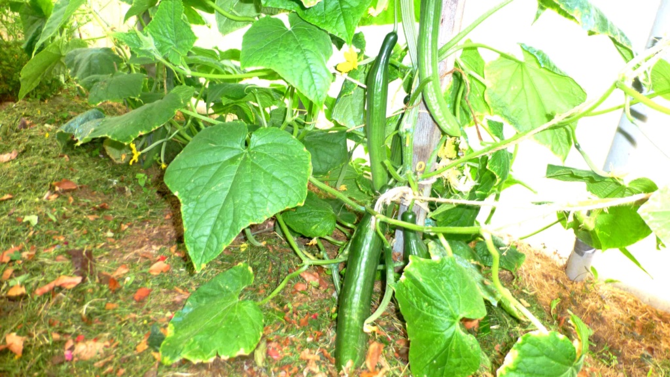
the dark green cucumber at (379,110) span across = 32 millimeters
the green leaf at (234,184) span across = 194 millimeters
farther target (the dark green cucumber at (379,110), the green leaf at (234,184)) = The dark green cucumber
the dark green cucumber at (379,110) len = 248 millimeters
